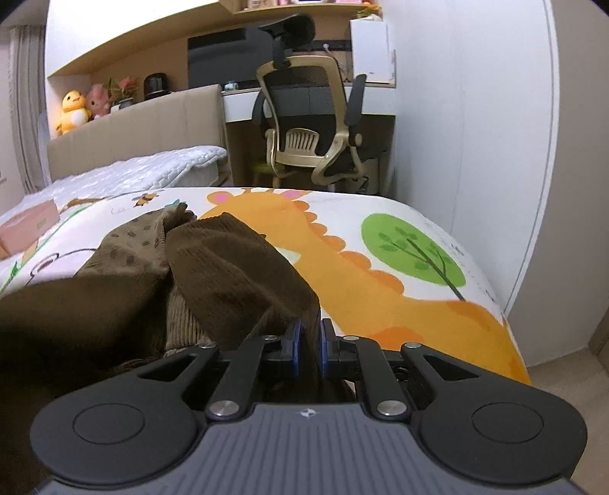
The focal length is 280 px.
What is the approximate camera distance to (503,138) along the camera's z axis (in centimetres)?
50.4

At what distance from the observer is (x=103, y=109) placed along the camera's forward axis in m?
1.586

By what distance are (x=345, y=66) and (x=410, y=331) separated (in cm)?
188.8

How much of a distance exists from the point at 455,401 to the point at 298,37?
1.261 m

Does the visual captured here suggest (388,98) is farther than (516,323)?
Yes

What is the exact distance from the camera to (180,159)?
0.984 meters

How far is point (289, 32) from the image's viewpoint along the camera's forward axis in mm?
882

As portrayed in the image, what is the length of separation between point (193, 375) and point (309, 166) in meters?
1.211

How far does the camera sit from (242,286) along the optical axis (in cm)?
13.8

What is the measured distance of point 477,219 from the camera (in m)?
0.682

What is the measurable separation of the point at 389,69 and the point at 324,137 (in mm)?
650

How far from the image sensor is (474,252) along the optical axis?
0.719 meters

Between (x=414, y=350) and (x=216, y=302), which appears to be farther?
(x=216, y=302)

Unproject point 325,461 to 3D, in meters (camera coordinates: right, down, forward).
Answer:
(0.003, 0.036, 0.042)

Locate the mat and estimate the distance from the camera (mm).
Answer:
[380, 289], 235 mm

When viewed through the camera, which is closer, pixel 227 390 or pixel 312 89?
pixel 227 390

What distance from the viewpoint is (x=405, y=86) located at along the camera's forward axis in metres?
1.128

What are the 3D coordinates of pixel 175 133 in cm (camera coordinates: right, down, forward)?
(-72.5, -68.5, 132.2)
